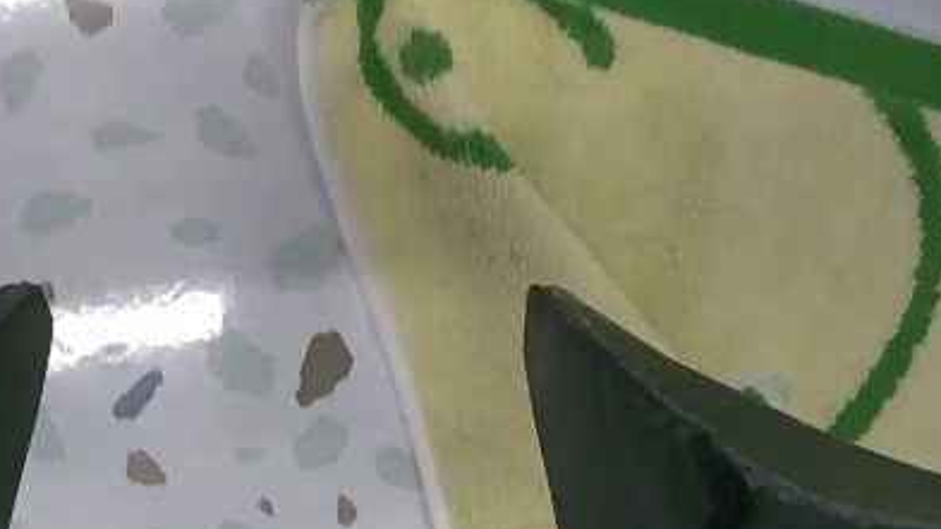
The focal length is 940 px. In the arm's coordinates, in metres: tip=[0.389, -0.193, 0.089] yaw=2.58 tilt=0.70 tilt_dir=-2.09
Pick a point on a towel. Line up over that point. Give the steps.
Towel: pixel (827, 207)
Where the gripper would land: (305, 209)
Gap right in the picture ≈ 0.125 m
Gap up in the picture ≈ 0.003 m
Picture right, in the arm's axes = (cos(yaw), sin(yaw)) = (cos(2.58), sin(2.58)) = (-0.846, 0.533)
Picture up, in the arm's axes = (-sin(yaw), cos(yaw)) = (-0.533, -0.846)
Move = gap right × picture right + gap up × picture up = 0.125 × (-0.846, 0.533) + 0.003 × (-0.533, -0.846) = (-0.107, 0.064) m
New position = tip + move = (0.389, -0.193) + (-0.107, 0.064) = (0.282, -0.129) m
Distance to move = √((-0.107)² + 0.064²) = 0.125 m
Lined up before moving (within 0.02 m)? 0.125 ≥ 0.02, so no
